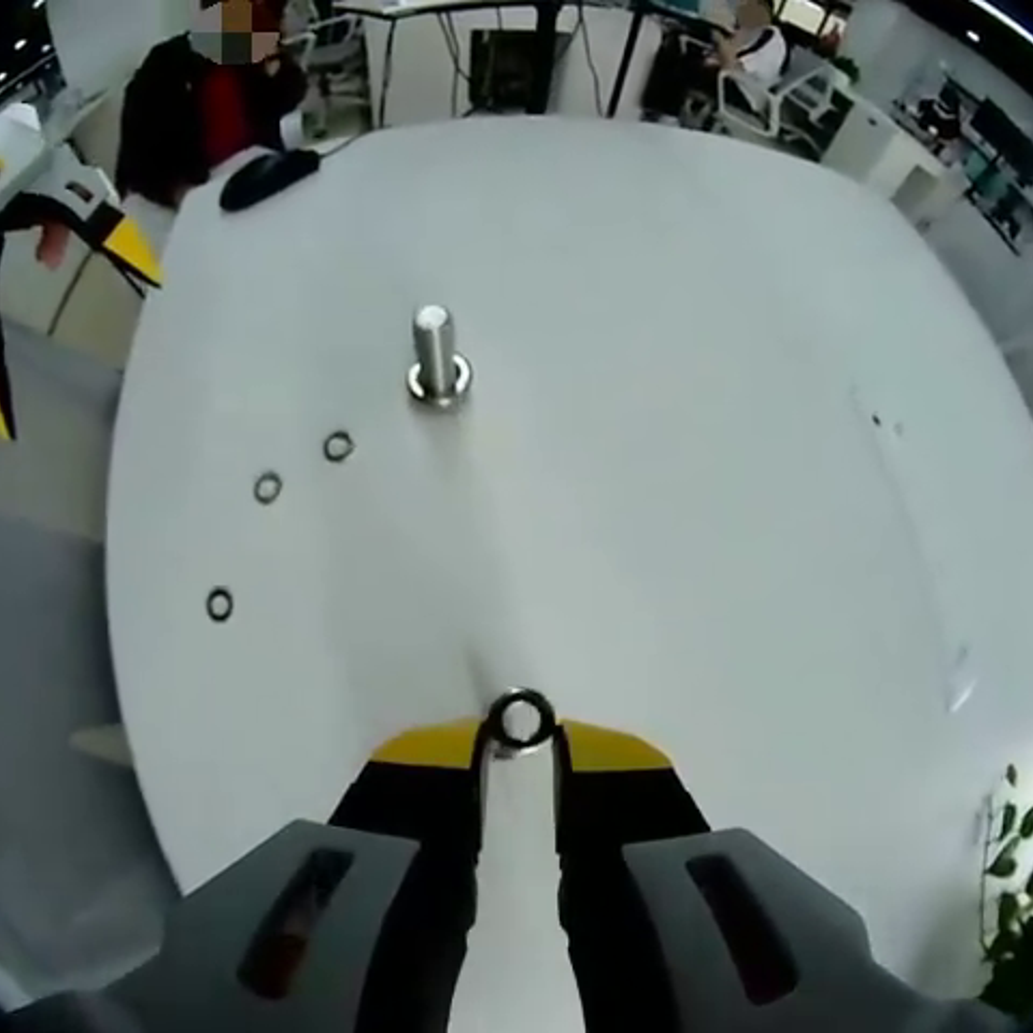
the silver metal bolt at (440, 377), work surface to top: 6.7 centimeters
